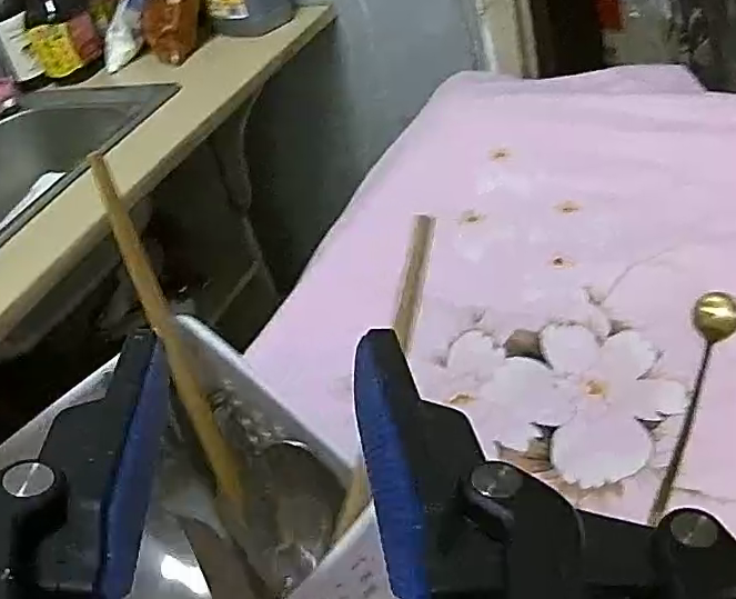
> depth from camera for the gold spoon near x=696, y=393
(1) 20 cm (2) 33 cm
2
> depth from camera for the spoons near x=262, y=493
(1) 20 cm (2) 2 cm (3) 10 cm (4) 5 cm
1
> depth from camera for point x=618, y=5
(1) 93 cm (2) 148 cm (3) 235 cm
2
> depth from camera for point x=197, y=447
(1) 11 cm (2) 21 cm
2
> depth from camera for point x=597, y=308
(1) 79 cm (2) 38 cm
2
